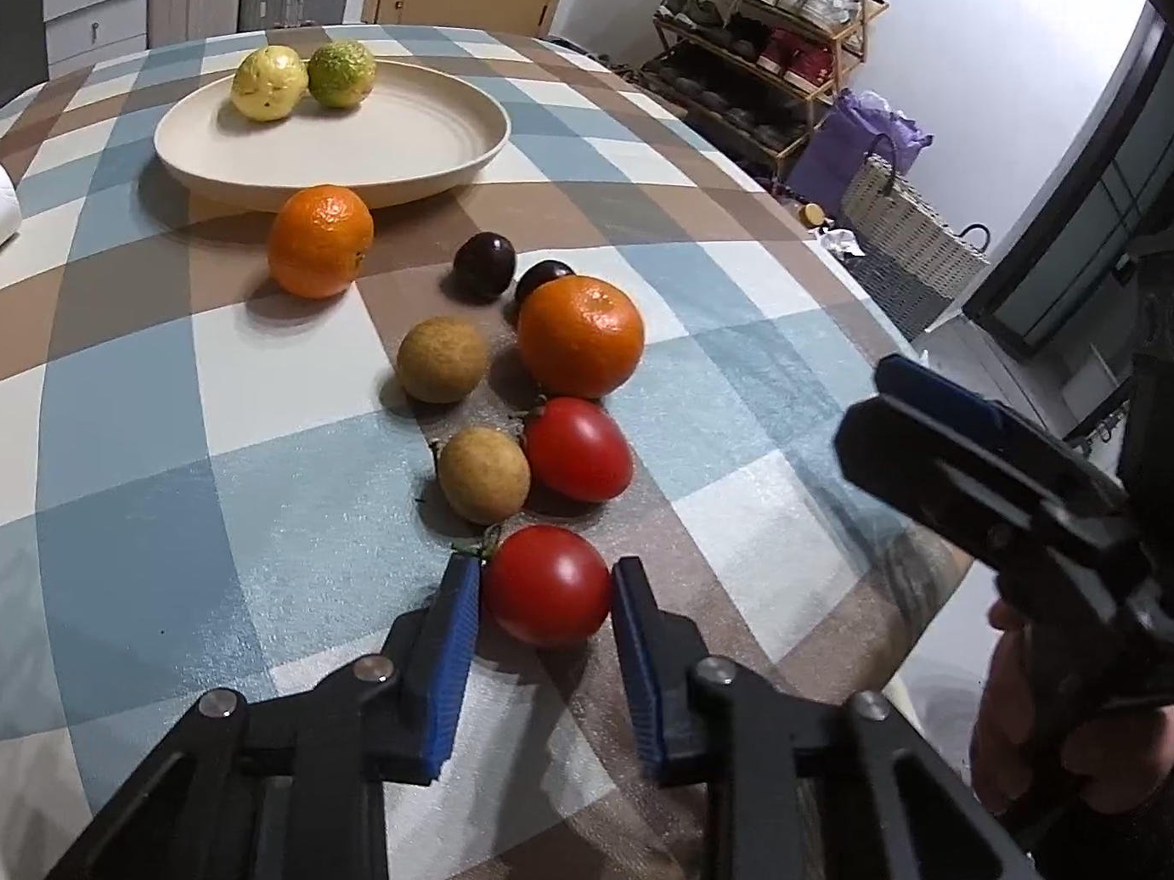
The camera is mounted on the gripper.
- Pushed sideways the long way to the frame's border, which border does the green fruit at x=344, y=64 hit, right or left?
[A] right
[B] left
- [A] right
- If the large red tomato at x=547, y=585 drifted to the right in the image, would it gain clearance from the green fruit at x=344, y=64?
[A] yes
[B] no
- [A] yes
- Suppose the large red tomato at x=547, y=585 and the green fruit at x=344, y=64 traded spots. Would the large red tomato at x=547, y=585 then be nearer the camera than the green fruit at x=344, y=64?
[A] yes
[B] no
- [B] no
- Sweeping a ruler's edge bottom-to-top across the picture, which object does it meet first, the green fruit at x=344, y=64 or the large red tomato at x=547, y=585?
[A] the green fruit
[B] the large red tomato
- [B] the large red tomato
